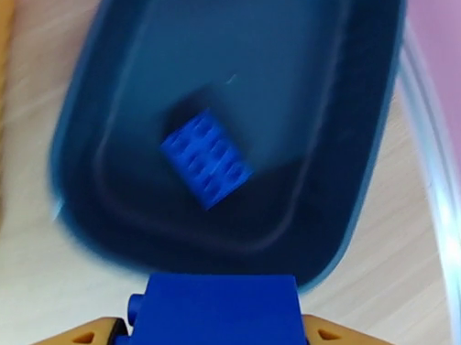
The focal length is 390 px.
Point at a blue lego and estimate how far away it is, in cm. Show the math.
Location: (208, 162)
Edges: (182, 125), (230, 192)
Size in the image = √((230 - 182)² + (192 - 125)²) = 82 px
Physical size ≈ 4.9 cm
Depth = focal length · physical size / size in the image = 390 · 4.9 / 82 = 23.3 cm
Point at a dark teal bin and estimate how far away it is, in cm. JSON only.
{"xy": [252, 7], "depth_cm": 25.3}
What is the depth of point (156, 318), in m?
0.08
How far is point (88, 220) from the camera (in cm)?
19.9
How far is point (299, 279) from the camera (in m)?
0.20
